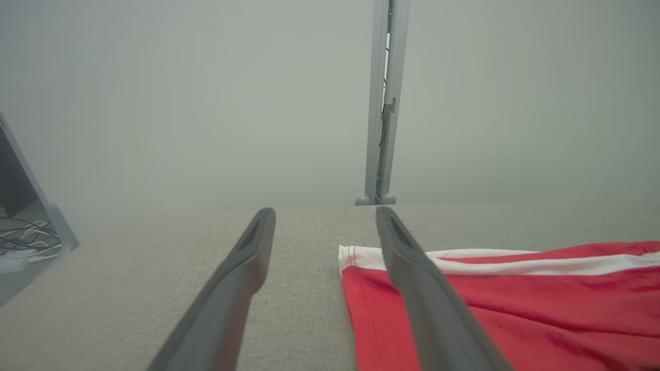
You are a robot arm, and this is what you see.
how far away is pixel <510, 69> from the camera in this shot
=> 0.583 metres.
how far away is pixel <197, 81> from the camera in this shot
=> 0.588 metres.
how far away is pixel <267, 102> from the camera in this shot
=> 0.609 metres.
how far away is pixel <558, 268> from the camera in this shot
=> 0.239 metres.
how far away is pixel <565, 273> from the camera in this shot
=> 0.238 metres.
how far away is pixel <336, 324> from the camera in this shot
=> 0.225 metres.
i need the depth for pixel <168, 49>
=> 0.557 metres.
